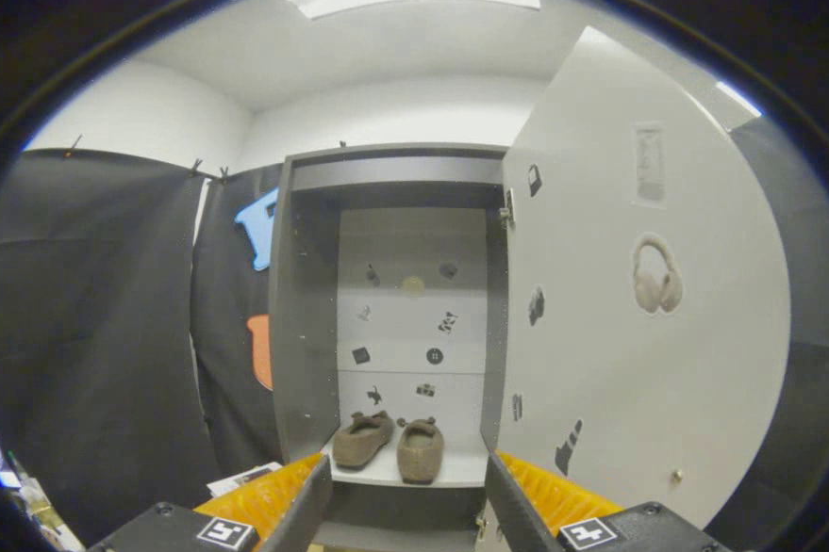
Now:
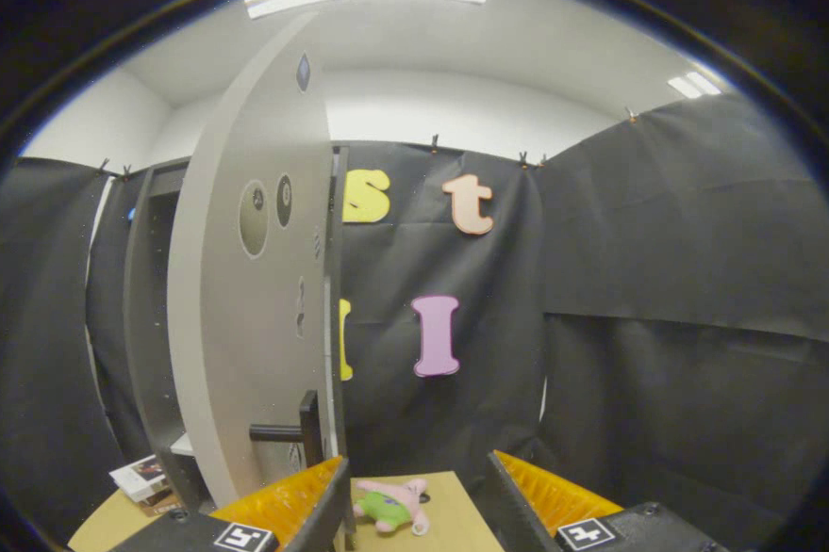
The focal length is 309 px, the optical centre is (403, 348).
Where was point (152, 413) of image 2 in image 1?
[290, 427]
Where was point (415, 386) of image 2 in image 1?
hidden
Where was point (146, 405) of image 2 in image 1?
[286, 419]
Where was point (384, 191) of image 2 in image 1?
hidden
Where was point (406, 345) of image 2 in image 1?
hidden
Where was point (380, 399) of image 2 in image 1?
hidden
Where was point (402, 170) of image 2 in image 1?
hidden
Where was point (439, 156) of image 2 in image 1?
hidden
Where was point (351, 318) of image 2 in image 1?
hidden
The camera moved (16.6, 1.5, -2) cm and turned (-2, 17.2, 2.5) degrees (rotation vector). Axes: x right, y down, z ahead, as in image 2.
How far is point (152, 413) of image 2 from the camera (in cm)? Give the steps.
Match in image 1: (290, 427)
Lens distortion: too large to triangulate
Depth ≈ 44.9 cm
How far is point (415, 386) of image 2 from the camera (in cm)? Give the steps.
Match in image 1: hidden, so can't triangulate
Depth ≈ 116.2 cm
